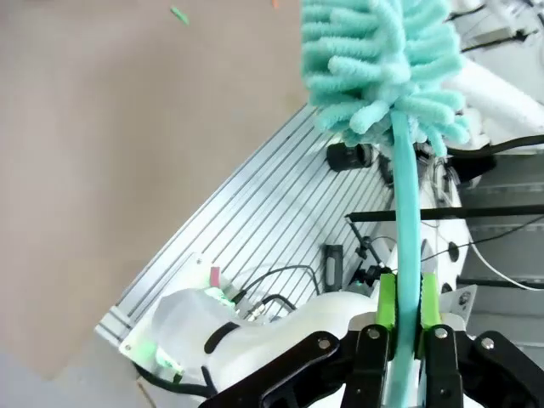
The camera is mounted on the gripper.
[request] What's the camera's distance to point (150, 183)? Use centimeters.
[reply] 37.1 cm
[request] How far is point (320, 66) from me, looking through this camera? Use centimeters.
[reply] 14.0 cm
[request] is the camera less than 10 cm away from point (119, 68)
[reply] no
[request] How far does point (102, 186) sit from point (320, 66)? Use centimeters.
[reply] 29.7 cm
